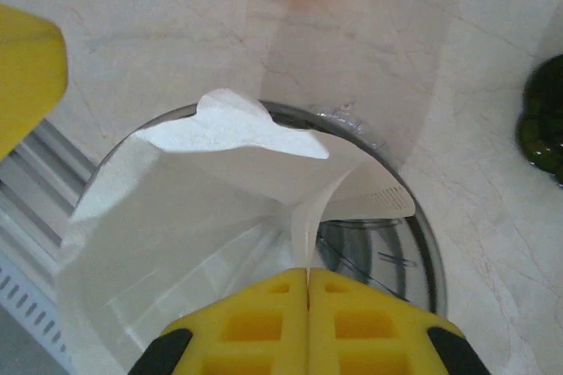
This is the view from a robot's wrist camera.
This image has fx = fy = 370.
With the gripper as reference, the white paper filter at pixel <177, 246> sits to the left.
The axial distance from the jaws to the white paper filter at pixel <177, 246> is 2.4 cm.
